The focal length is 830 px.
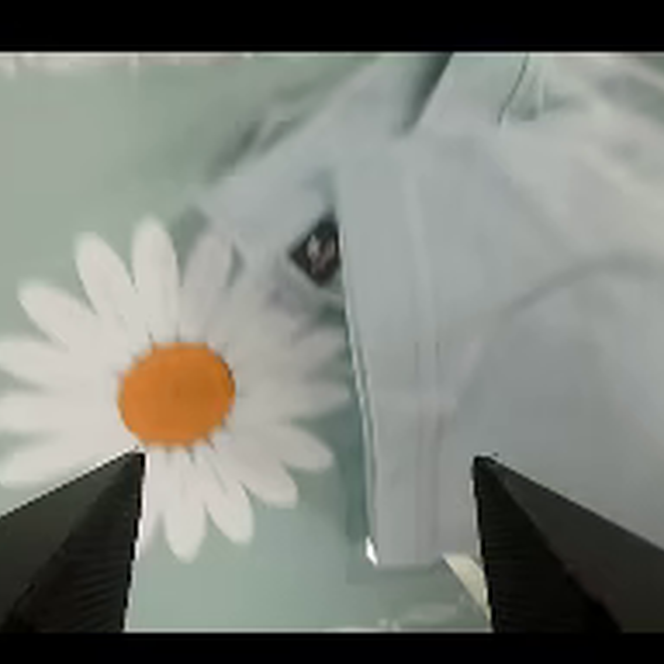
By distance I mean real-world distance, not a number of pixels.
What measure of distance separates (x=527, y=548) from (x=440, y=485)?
221 mm

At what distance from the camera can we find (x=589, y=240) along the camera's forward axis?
0.317 m

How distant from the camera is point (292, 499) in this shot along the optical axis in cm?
29.4

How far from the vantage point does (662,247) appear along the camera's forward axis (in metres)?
0.330

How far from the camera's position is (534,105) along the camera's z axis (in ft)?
0.983

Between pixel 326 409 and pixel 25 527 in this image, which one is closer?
pixel 25 527

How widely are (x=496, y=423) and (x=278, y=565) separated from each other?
0.323 feet

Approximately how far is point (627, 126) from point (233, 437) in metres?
0.186

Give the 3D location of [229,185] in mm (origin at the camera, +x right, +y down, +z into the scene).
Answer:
(-32, -47, 265)

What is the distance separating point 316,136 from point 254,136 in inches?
0.83

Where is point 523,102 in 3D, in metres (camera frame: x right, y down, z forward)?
(0.068, -0.082, 0.298)

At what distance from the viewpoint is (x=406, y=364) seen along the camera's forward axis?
0.986 ft

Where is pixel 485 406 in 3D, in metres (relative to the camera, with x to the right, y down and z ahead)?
(0.059, 0.028, 0.316)

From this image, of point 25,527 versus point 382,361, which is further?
point 382,361

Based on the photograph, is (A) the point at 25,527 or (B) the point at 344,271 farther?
(B) the point at 344,271

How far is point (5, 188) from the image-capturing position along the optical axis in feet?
0.793

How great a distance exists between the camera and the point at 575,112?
306 mm

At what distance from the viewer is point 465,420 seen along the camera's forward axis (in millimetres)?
314

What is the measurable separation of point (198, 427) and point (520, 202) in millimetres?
141

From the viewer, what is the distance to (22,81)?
23.9 centimetres

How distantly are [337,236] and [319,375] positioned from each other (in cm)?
4.8
